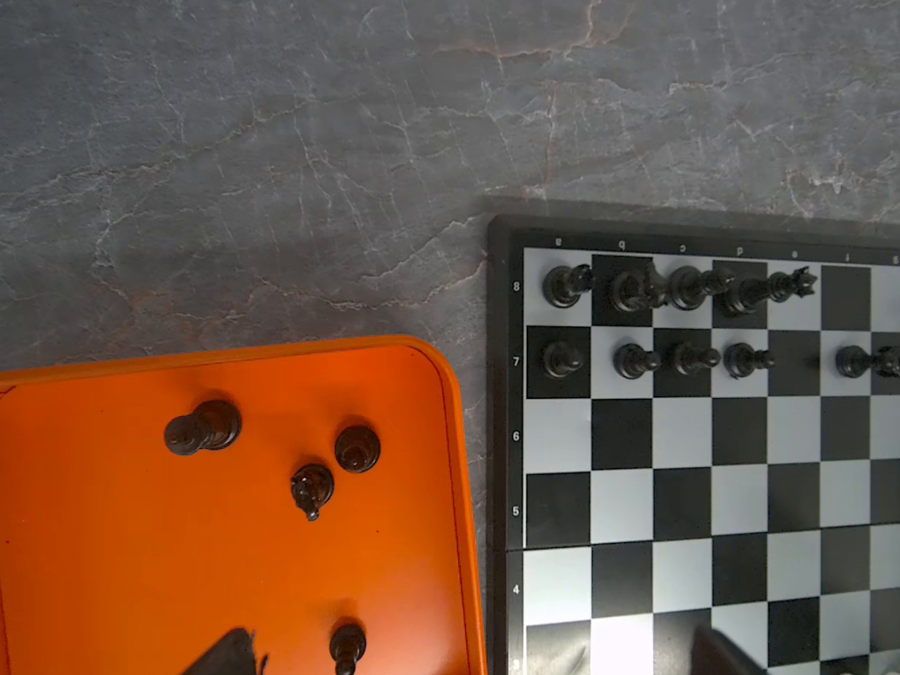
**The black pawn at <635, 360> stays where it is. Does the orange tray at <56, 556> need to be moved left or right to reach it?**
right

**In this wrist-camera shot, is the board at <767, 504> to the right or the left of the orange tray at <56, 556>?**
right

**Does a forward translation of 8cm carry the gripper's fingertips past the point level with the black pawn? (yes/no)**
no

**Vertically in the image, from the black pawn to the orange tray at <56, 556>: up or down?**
down

